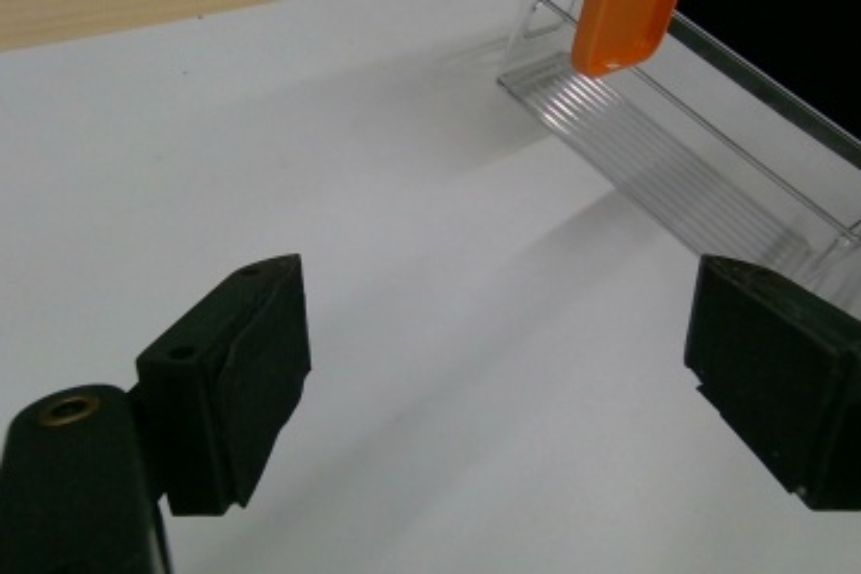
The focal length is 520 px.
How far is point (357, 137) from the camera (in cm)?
32.2
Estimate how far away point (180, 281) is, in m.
0.24
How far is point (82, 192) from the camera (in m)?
0.25
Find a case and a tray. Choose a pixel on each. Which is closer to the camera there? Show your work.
Case: pixel (615, 29), depth ≈ 25.0 cm
Tray: pixel (701, 154), depth ≈ 40.8 cm
Depths: 25.0 < 40.8
Closer to the camera: case
